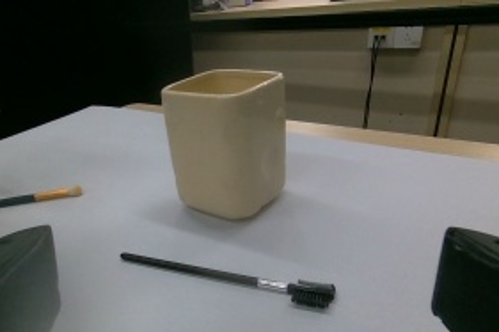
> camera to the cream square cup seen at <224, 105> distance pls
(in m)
It's 0.276 m away.
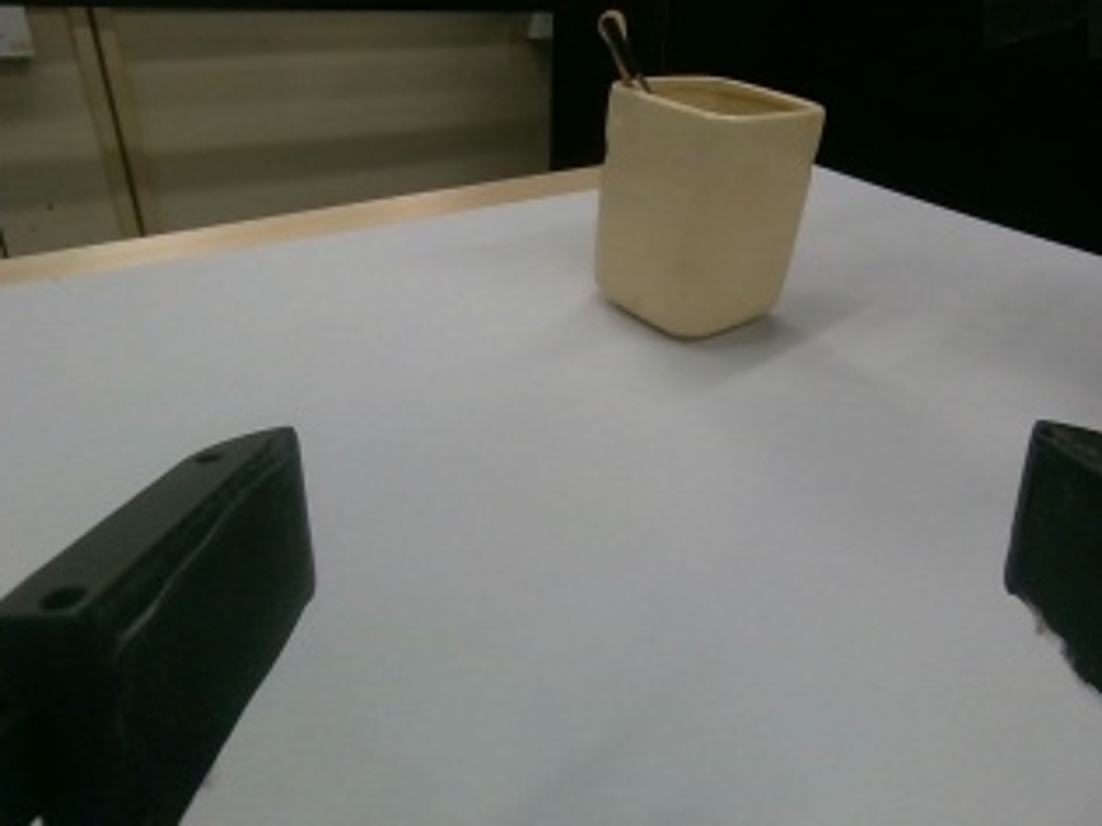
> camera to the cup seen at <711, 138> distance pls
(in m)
It's 0.323 m away.
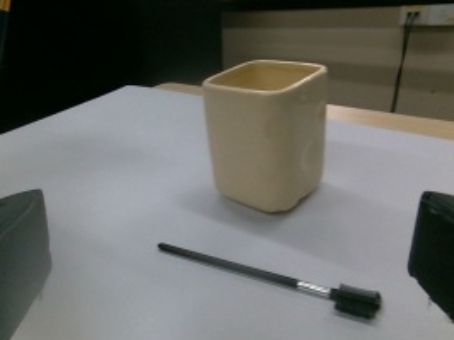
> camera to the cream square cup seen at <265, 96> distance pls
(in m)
It's 0.262 m away.
